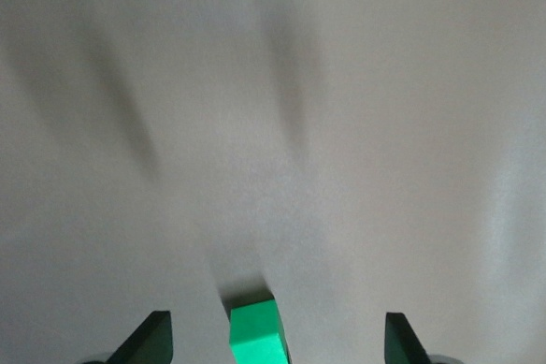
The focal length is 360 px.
the small bright green cube left/right of gripper: Left.
Vertical end effector aim correction toward the small bright green cube (wrist cam): Down.
